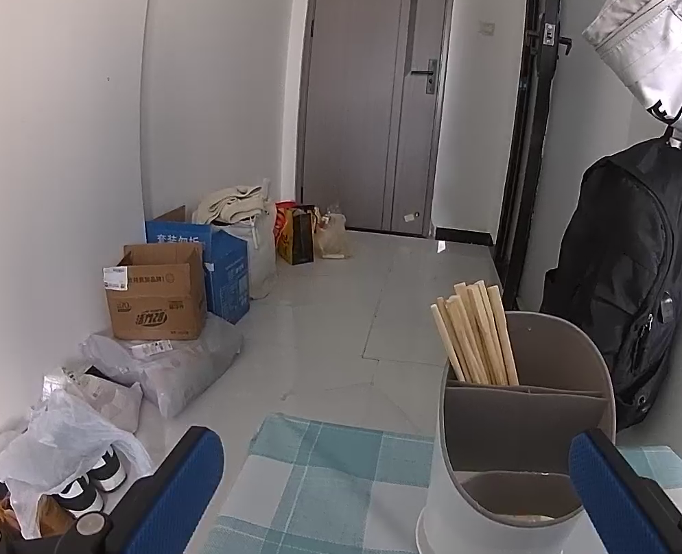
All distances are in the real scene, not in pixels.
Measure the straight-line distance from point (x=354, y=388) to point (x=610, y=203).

I get 854 millimetres.

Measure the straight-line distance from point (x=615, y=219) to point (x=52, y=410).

I get 1072 millimetres.

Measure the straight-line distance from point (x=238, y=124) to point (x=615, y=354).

I get 1853 millimetres.

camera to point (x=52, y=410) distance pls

It's roughly 720 millimetres from the lens.

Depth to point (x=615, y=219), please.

Its depth is about 469 millimetres.

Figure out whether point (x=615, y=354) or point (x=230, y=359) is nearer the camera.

Point (x=615, y=354).

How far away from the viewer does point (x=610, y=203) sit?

About 486 millimetres.

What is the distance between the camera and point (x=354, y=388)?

Roughly 1155 millimetres.

